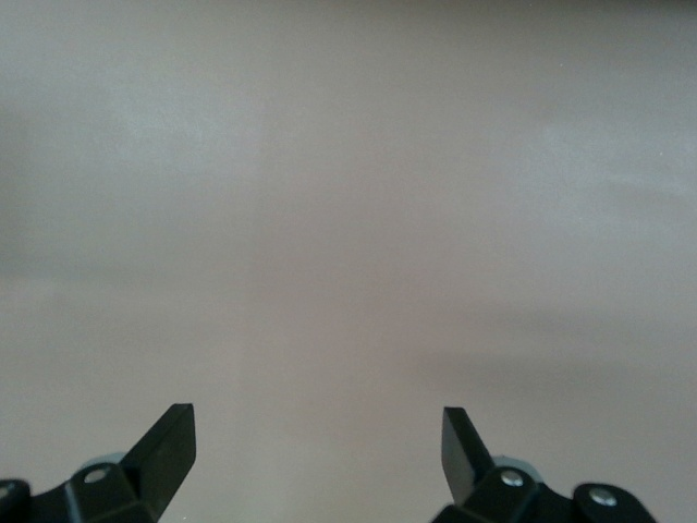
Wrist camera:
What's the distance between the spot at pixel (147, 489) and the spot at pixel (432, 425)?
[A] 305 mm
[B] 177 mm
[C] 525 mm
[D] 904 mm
[C] 525 mm
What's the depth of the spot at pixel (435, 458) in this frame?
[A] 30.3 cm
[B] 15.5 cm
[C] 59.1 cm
[C] 59.1 cm
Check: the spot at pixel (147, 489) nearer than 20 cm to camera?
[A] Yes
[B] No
[A] Yes
